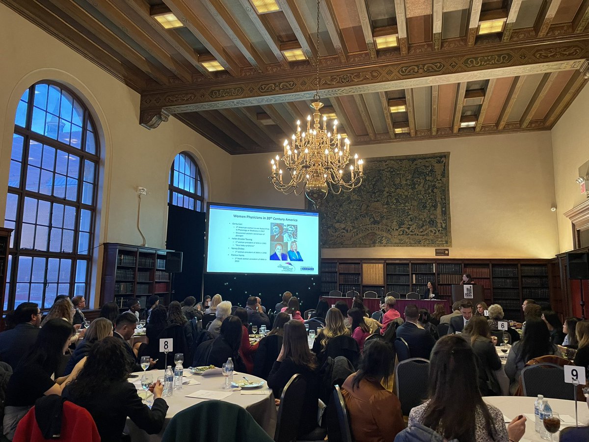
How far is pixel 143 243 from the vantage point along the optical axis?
9.40m

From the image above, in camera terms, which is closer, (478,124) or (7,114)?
(7,114)

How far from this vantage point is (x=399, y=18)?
6770mm

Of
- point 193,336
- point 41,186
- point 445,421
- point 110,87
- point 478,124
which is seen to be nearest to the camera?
point 445,421

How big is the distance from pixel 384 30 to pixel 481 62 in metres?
1.74

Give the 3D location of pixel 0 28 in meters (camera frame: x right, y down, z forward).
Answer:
(-4.21, -2.75, 6.35)

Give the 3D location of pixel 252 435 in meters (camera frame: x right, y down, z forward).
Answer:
(-0.15, 0.75, 1.55)

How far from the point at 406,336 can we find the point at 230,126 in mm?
8771

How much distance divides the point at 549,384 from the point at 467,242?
9184 mm

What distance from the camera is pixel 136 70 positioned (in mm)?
8977

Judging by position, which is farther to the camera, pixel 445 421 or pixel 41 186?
pixel 41 186

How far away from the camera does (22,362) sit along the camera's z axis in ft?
8.64

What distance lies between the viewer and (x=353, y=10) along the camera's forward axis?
6.93 m

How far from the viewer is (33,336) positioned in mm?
3602

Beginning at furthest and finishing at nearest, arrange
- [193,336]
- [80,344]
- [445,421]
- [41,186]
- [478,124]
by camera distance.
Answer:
1. [478,124]
2. [41,186]
3. [193,336]
4. [80,344]
5. [445,421]

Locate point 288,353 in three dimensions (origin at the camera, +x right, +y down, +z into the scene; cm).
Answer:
(-4, 100, 334)

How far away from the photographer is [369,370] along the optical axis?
2.52 meters

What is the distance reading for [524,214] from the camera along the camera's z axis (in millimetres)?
11562

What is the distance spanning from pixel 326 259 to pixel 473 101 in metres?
5.54

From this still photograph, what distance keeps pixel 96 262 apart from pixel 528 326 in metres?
7.20

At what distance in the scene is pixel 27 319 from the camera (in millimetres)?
3918

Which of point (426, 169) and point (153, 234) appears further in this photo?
point (426, 169)

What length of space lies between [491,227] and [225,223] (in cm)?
698
